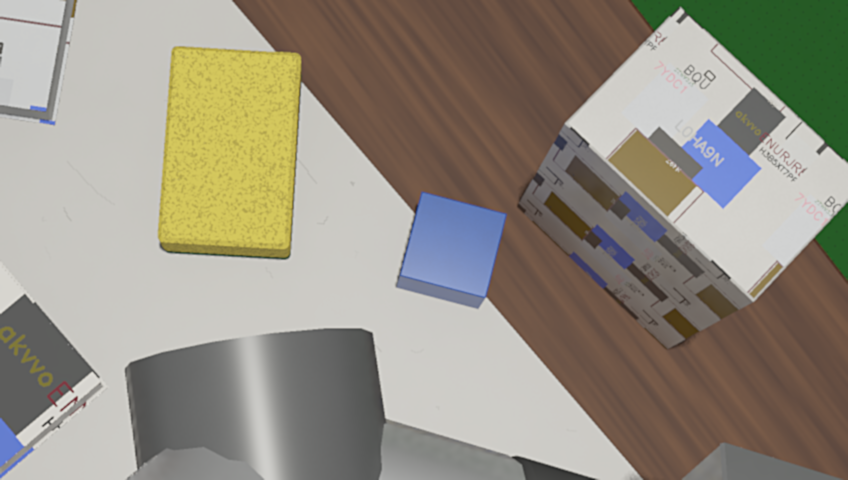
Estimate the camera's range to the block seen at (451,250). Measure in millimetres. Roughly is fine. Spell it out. seven hundred seventy-six millimetres
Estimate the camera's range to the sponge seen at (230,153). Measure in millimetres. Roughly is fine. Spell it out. seven hundred eighty-three millimetres
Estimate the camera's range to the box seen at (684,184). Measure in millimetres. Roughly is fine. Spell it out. six hundred fifty-three millimetres
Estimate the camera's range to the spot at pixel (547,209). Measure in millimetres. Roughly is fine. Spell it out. seven hundred seventy-nine millimetres
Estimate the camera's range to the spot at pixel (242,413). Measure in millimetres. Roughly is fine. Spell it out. four hundred seventy-eight millimetres
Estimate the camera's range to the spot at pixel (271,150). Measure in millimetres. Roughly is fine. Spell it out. seven hundred eighty-four millimetres
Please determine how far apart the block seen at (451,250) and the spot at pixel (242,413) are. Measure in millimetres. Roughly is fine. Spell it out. three hundred eight millimetres
